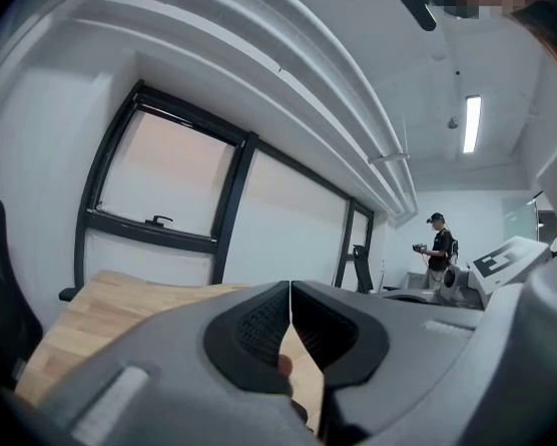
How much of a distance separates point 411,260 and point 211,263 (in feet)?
12.385

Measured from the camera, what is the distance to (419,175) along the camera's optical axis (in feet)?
9.006

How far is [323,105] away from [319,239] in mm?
1427

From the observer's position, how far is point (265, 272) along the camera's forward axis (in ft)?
4.542

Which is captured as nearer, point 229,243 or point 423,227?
point 229,243

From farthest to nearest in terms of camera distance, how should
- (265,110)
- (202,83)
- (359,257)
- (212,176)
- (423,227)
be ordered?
1. (423,227)
2. (359,257)
3. (212,176)
4. (265,110)
5. (202,83)

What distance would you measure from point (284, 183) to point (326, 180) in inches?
25.72

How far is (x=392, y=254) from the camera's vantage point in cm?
297.0

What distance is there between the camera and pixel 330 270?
2.036 m

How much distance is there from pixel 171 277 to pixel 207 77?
1.290m

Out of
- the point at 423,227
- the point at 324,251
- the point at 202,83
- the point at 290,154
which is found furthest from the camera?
the point at 423,227

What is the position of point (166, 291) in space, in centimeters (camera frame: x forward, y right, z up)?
(55.1, -47.5, -29.6)

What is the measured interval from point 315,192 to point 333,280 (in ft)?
4.360

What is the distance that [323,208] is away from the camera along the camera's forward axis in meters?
1.830

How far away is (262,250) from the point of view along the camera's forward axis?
1347 millimetres

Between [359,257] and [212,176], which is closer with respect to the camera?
[212,176]

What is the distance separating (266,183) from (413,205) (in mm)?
3118

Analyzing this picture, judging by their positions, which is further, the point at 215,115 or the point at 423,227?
the point at 423,227

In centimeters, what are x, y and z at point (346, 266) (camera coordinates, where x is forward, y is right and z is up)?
(226.3, 107.1, -71.0)

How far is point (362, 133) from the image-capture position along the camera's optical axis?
105.6cm

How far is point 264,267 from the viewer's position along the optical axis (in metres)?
1.371

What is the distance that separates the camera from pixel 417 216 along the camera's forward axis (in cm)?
270.0

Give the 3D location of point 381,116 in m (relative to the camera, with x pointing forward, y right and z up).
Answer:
(0.805, 0.749, 0.773)
